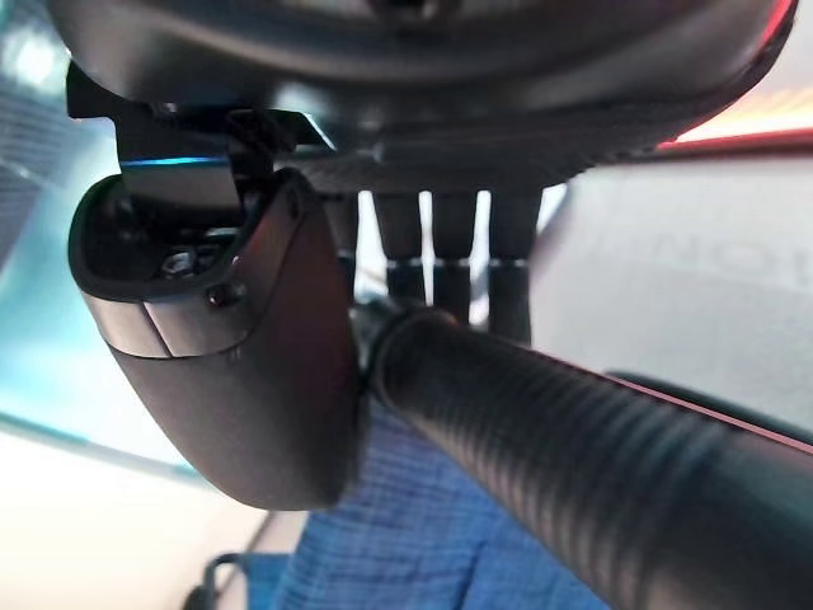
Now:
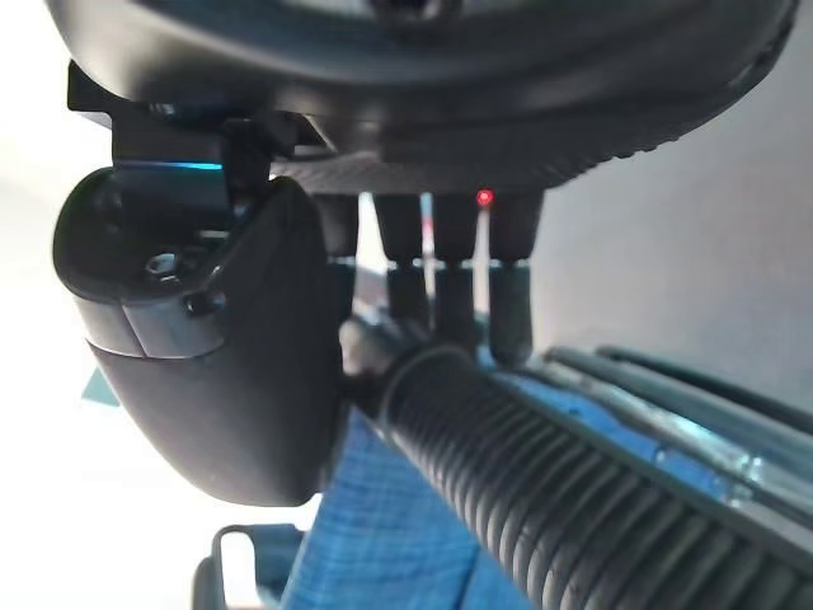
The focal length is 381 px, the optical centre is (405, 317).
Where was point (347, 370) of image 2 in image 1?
moved
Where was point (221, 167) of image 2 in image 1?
on the gripper
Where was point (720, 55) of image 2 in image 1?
on the gripper
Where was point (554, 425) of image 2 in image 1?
on the gripper
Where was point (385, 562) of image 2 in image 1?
moved
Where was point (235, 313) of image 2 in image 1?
on the gripper
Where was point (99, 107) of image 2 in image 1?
on the gripper
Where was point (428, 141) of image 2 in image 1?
on the gripper
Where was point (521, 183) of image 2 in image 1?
on the gripper
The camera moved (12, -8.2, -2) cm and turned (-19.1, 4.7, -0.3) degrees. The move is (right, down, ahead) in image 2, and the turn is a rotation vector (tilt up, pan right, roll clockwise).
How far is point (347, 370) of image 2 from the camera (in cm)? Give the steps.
Match in image 1: it moved, so can't triangulate
Depth ≈ 9.1 cm
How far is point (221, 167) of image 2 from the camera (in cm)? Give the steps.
Match in image 1: it moves with the camera, so can't triangulate
Depth ≈ 5.1 cm
